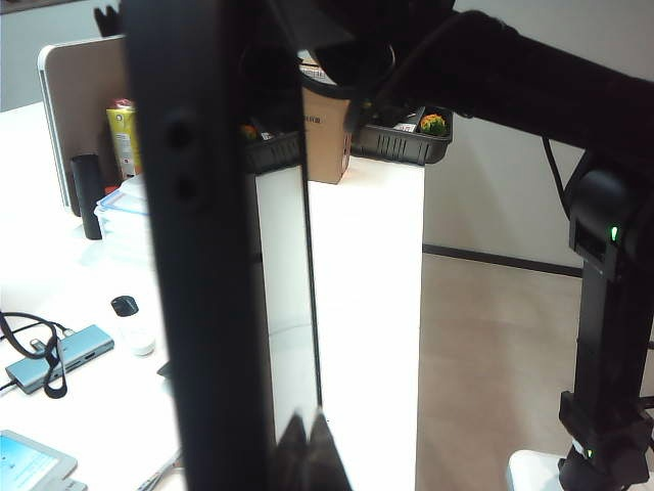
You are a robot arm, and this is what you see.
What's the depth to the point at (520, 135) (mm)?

2144

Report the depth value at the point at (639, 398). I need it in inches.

15.7

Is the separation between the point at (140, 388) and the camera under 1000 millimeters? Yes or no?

yes

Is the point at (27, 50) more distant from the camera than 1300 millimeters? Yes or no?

yes

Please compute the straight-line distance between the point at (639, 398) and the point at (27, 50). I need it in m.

2.843

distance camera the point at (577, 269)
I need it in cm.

238.1

